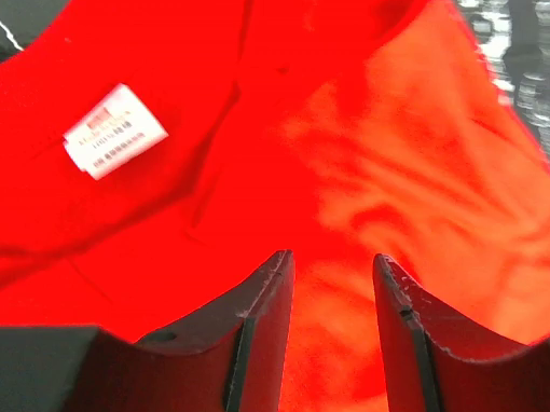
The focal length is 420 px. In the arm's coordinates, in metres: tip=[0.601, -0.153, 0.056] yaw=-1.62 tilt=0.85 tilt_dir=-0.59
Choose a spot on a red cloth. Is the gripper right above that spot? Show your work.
Red cloth: pixel (326, 127)
Where the gripper would land: (298, 246)
Error right in the image ~ 0.010 m
Error up in the image ~ 0.049 m
Image right, in the arm's axes = (cos(yaw), sin(yaw)) = (cos(-1.62), sin(-1.62)) = (-0.049, -0.999)
Image up, in the arm's axes = (-sin(yaw), cos(yaw)) = (0.999, -0.049)
Move = error right * image right + error up * image up = 0.010 * (-0.049, -0.999) + 0.049 * (0.999, -0.049) = (0.048, -0.012) m
New position = tip + move = (0.601, -0.153) + (0.048, -0.012) = (0.649, -0.165) m
Distance to move = sqrt(0.048**2 + (-0.012)**2) = 0.049 m
Lined up (within 0.02 m)? 0.049 >= 0.02, so no
